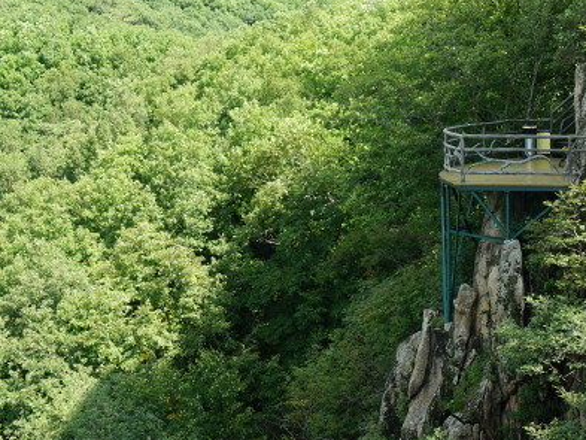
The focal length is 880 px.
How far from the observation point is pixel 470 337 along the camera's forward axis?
680 inches

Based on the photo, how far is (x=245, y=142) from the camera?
40.2m

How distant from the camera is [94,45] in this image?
7699cm

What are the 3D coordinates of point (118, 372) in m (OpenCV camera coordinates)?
(-6.01, 5.24, 31.12)

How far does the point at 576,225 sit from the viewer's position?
15607 millimetres

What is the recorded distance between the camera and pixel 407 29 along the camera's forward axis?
3148cm

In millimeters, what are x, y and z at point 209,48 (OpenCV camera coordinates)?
(-6602, -13694, 69880)

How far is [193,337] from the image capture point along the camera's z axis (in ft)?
105

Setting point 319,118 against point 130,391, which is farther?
point 319,118

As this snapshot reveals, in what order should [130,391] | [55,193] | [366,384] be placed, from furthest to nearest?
[55,193]
[130,391]
[366,384]

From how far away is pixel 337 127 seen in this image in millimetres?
39129

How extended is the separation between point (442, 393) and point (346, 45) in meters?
31.4

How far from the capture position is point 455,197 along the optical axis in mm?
22163

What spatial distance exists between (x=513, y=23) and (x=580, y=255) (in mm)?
11500

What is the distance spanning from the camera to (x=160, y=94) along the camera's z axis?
5989 cm

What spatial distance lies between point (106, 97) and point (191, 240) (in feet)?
118

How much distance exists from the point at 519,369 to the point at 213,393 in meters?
16.7

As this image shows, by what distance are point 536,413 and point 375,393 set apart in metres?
7.58

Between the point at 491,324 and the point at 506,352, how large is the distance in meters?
1.81

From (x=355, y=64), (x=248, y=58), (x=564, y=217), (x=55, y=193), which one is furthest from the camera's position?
(x=248, y=58)

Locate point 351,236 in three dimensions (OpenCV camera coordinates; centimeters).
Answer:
(198, 54, 2970)

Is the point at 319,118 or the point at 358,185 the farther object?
the point at 319,118

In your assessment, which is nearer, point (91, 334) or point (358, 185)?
point (358, 185)
